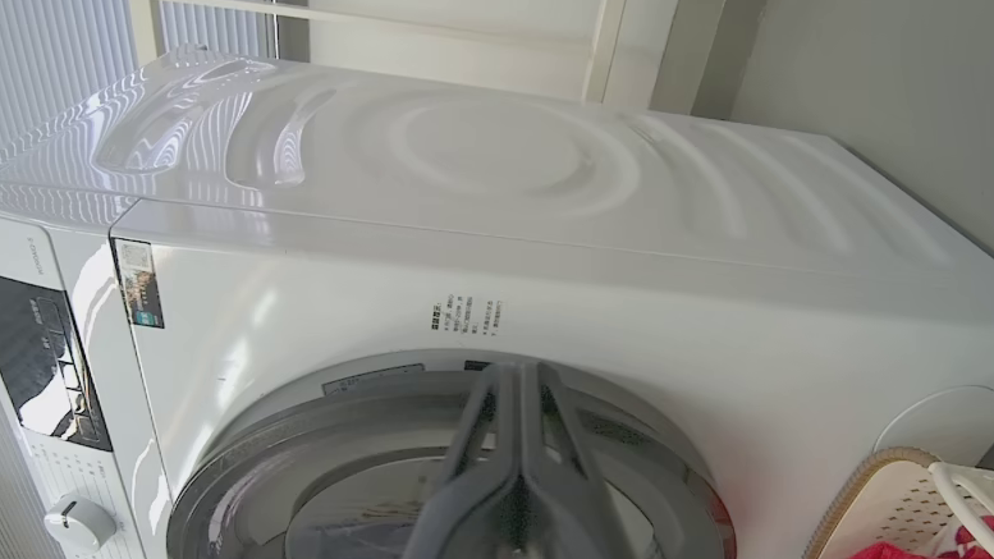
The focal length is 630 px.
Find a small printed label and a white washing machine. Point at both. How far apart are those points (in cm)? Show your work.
Small printed label: at (463, 314), depth ≈ 42.4 cm
White washing machine: at (259, 250), depth ≈ 40.1 cm
Gap in the image plane ≈ 13.5 cm
Depth gap = 42.4 - 40.1 = 2.3 cm
Distance = √(gap in the image plane² + depth gap²) = √(13.5² + 2.3²) = 13.7 cm
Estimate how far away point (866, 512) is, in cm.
48.5
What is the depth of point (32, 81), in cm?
124.6
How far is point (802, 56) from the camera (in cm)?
92.8
